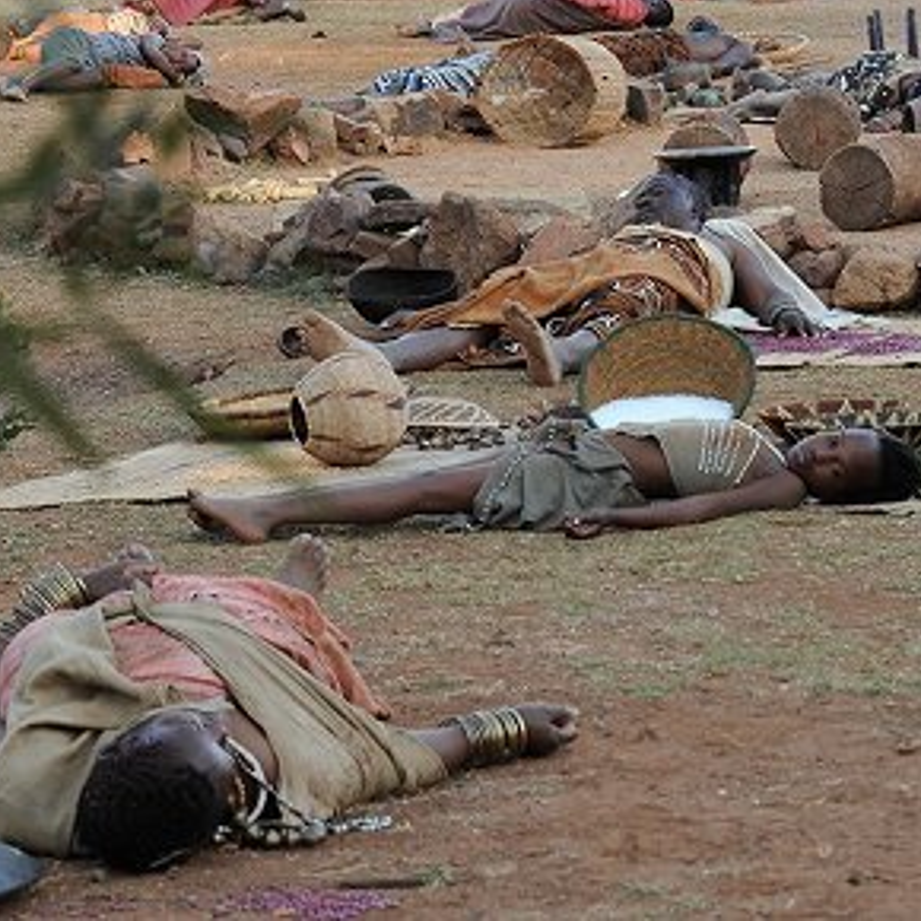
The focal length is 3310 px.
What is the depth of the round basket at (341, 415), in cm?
803.9
